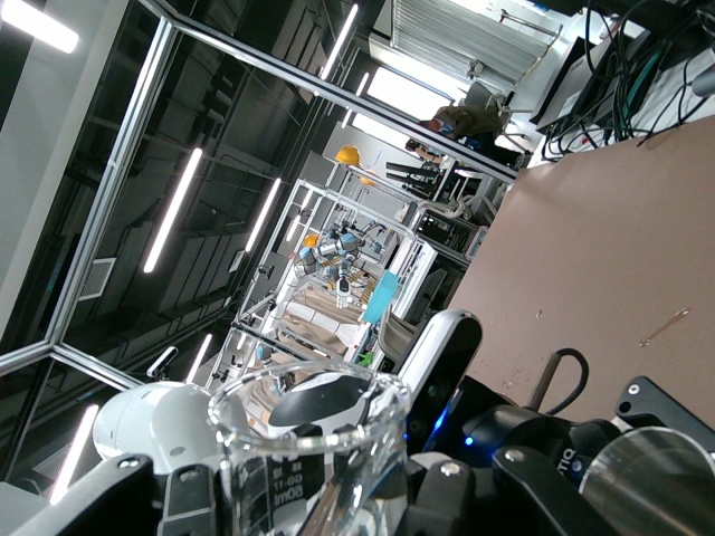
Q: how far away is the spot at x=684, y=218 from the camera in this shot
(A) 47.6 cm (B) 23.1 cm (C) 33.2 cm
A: A
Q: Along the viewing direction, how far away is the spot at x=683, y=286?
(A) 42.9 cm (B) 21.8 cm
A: A
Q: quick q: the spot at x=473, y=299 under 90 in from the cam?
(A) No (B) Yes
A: B
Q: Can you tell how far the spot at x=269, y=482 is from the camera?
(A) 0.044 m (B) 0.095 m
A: B
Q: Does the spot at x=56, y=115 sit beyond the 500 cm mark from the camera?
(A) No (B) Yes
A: A
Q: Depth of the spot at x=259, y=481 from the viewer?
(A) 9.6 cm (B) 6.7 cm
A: A
